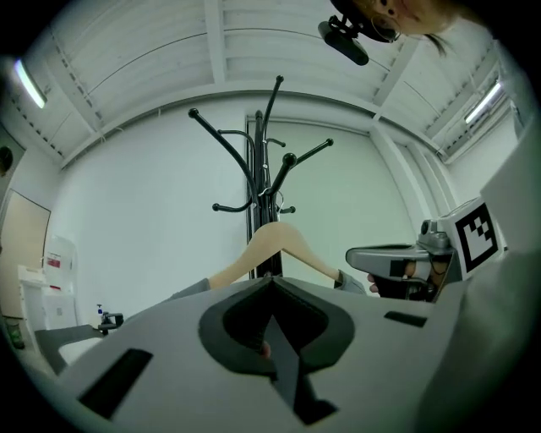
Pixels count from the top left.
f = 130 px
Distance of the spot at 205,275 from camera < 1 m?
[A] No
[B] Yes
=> [B] Yes
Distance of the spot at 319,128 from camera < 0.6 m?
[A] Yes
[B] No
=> [B] No
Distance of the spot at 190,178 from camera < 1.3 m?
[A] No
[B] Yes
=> [B] Yes
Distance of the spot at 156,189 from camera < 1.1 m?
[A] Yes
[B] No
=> [A] Yes
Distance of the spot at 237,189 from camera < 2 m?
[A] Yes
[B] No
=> [A] Yes
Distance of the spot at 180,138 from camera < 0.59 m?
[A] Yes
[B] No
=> [B] No
